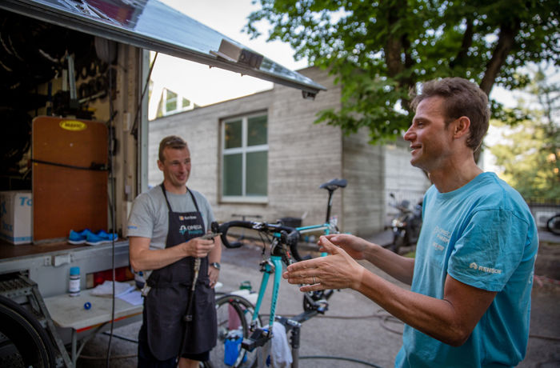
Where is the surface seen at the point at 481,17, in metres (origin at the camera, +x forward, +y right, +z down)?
(5.43, 3.36, -2.79)

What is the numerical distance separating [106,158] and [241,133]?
8313mm

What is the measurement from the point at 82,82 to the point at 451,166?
4.35 metres

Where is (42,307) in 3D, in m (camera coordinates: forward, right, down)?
(2.15, -1.57, 0.82)

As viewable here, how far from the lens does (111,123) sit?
322 centimetres

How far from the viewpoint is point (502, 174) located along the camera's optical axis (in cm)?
3061

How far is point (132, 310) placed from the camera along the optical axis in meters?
2.72

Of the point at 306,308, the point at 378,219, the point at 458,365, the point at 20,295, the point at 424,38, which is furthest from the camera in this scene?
the point at 378,219

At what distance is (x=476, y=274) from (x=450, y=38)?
658 centimetres

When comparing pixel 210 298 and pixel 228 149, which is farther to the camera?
pixel 228 149

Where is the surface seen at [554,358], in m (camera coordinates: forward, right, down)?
(3.57, 3.01, 1.91)

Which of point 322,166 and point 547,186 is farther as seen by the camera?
point 547,186

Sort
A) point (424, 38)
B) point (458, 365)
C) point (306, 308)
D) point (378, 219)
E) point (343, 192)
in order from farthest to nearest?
point (378, 219)
point (343, 192)
point (424, 38)
point (306, 308)
point (458, 365)

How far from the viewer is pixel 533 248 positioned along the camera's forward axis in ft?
3.98

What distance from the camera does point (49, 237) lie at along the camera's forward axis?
3.20 m

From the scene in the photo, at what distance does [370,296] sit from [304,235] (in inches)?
312

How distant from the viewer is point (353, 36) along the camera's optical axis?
6359 mm

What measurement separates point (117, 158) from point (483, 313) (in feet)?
11.6

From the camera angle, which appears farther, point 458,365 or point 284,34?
point 284,34

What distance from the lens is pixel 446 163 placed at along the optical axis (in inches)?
56.6

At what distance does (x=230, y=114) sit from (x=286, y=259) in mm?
9990

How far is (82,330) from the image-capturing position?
8.24 feet

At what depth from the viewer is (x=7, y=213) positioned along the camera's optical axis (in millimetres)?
3264
